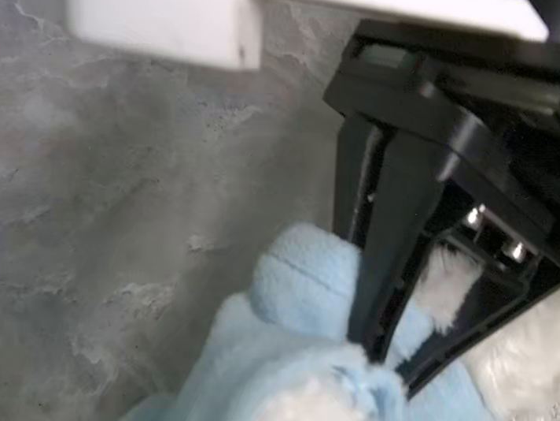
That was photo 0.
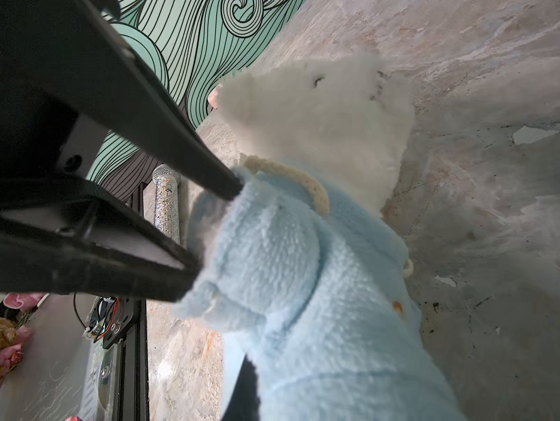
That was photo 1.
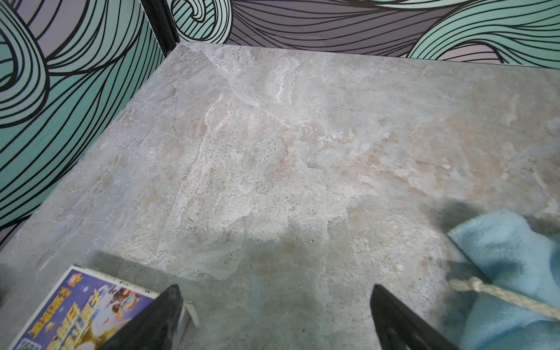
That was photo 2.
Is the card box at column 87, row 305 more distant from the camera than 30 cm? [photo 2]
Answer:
No
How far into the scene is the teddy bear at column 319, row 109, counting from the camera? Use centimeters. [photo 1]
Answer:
12.3
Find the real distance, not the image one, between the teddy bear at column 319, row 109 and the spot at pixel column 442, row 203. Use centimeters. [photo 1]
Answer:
12.2
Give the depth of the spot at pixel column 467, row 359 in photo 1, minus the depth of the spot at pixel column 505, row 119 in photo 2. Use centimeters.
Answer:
-10.8
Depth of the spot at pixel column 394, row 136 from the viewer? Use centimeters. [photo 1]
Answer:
13.0
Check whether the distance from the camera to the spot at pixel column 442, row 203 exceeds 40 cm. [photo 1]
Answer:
No
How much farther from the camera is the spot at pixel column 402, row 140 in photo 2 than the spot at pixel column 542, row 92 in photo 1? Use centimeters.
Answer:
4.9
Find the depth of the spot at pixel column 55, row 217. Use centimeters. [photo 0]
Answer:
32.9
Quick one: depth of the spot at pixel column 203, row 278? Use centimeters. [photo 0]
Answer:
29.6
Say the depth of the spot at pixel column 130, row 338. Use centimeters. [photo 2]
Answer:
6.2
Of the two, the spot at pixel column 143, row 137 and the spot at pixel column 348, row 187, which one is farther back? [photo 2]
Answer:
spot at pixel column 143, row 137
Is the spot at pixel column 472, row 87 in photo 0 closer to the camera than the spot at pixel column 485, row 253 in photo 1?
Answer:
Yes
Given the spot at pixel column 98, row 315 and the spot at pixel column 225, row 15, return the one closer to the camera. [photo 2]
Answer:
spot at pixel column 98, row 315
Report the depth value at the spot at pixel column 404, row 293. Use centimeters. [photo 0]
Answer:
13.2
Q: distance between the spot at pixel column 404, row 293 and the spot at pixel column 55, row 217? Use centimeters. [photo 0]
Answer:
24.4
